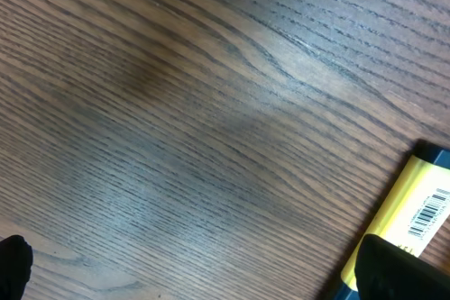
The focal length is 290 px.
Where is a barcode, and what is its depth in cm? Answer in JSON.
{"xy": [437, 201], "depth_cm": 13.3}
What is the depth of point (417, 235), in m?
0.139
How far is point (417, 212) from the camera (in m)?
0.135
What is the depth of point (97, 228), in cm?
17.4
